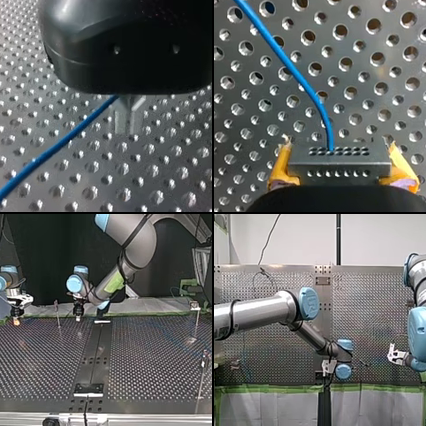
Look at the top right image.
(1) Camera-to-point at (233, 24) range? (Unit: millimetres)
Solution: 178 mm
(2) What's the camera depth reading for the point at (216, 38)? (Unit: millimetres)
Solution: 183 mm
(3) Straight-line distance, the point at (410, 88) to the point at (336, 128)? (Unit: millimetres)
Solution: 58 mm
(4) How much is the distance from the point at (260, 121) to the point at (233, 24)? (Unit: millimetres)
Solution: 68 mm
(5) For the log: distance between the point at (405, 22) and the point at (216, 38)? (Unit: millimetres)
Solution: 117 mm
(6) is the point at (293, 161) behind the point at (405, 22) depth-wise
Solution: No
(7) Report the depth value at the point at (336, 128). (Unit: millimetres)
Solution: 203 mm
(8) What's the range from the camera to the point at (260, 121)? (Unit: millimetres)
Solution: 207 mm
